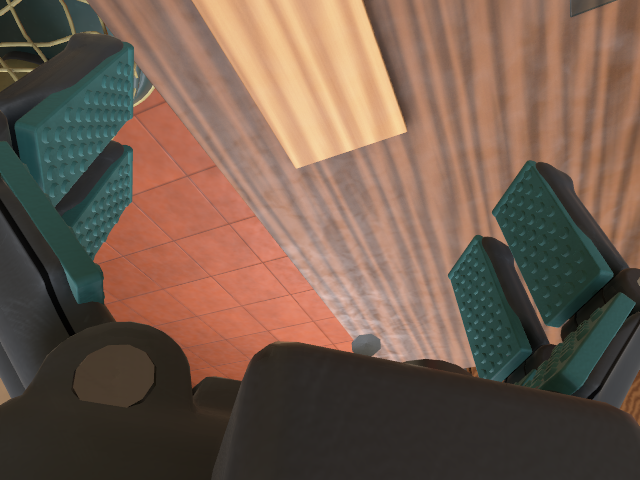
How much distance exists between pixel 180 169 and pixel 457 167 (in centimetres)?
149.6

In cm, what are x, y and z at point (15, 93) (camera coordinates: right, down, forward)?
(-5.6, -2.7, 8.1)

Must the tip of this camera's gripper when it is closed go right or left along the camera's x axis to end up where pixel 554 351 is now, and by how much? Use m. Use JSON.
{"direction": "right", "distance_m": 0.050}

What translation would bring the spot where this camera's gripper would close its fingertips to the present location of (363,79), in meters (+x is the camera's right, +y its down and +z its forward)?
(0.057, -0.192, 0.443)

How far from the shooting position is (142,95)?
147.0cm

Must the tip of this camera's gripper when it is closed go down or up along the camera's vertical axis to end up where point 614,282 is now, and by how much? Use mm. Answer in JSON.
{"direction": "down", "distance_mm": 27}

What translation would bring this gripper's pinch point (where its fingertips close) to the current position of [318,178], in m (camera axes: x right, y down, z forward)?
(-0.002, -0.083, 0.594)

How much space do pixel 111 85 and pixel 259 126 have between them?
0.568m

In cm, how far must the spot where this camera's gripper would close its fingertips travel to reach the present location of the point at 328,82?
48.6

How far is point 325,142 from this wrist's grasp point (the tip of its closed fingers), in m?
0.536

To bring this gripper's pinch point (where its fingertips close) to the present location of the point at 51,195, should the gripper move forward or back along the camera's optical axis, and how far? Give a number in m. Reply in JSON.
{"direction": "back", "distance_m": 0.048}

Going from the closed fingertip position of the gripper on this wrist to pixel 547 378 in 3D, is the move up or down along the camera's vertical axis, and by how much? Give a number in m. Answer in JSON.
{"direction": "down", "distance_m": 0.041}

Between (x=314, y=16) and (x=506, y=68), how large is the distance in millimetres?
260

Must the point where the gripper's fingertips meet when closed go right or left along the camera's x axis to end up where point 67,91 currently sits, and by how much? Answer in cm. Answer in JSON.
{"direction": "left", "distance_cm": 5.0}

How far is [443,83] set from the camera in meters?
0.596

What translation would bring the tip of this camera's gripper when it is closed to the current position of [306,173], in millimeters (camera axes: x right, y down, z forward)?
(-22, -91, 586)

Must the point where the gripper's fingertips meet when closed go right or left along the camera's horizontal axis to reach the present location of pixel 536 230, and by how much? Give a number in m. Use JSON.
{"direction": "right", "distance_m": 0.058}

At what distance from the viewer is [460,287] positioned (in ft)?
0.492

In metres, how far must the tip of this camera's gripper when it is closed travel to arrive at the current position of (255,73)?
0.489

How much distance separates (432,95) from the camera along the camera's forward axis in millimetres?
610
